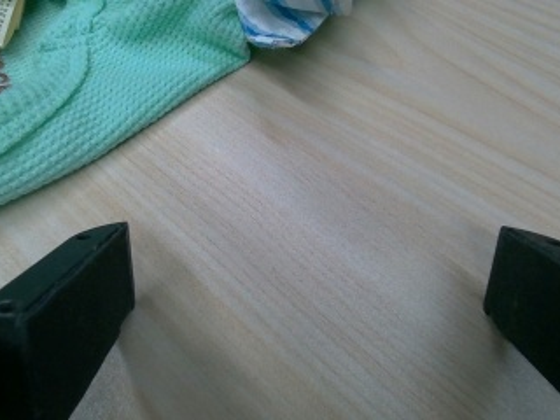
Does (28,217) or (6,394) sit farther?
(28,217)

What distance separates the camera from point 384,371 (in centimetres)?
9.2

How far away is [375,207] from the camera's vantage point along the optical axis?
11.2 centimetres

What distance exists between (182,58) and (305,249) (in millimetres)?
82

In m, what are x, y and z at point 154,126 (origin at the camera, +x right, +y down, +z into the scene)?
(-0.041, -0.027, 0.124)

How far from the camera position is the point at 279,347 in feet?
0.307

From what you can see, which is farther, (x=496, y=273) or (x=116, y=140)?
(x=116, y=140)

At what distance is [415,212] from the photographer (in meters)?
0.112

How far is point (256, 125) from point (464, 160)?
67 mm

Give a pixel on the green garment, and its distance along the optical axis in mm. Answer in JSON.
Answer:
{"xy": [32, 97], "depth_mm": 119}

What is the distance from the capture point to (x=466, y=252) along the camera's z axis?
10.6cm

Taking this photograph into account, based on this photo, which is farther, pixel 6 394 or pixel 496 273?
pixel 496 273

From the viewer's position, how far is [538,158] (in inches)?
4.77

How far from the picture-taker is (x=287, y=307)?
0.098 metres

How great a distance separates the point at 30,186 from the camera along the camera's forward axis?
4.37 inches

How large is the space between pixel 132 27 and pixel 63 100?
3.7 centimetres

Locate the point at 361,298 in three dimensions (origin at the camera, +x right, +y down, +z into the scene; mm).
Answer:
(21, 23, 100)

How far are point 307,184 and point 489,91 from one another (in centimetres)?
7.6
